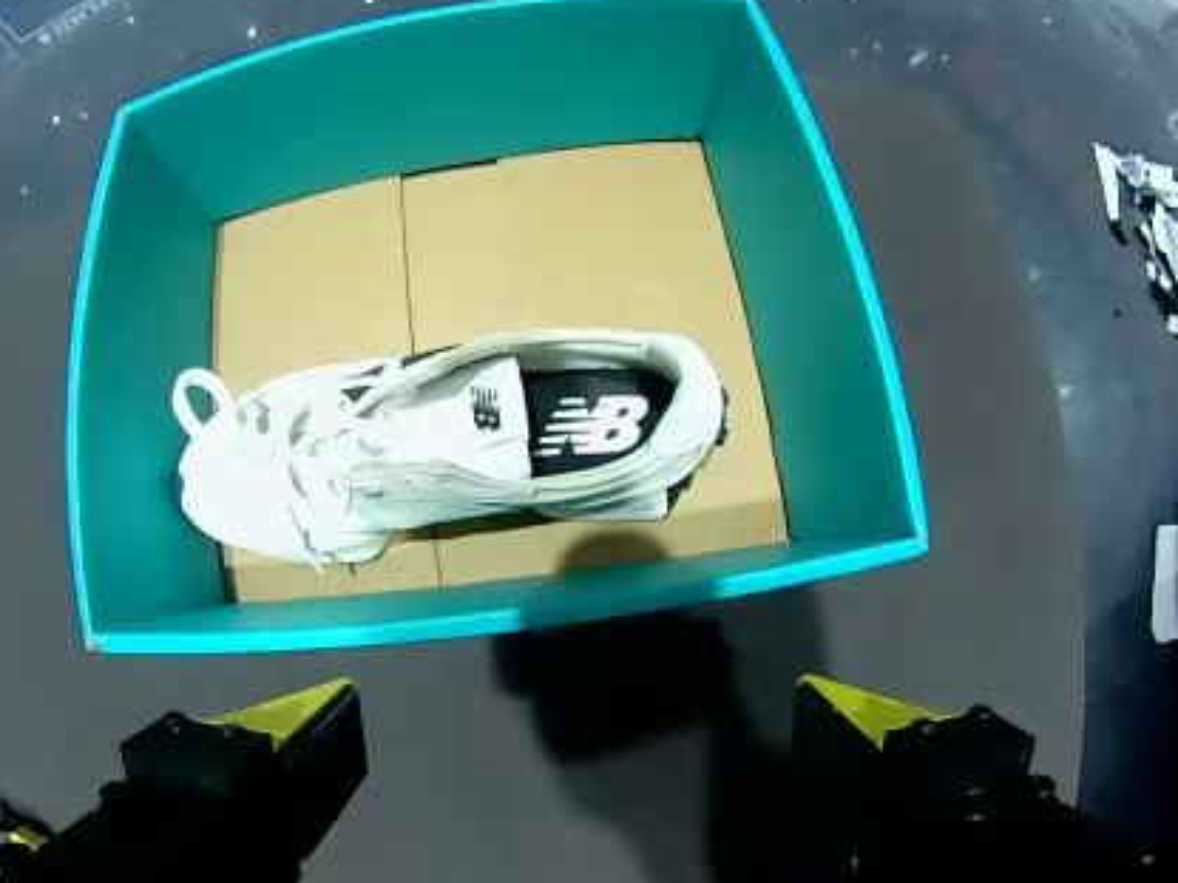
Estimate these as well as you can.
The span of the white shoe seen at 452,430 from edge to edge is 75mm.
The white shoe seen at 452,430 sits 251mm from the camera.
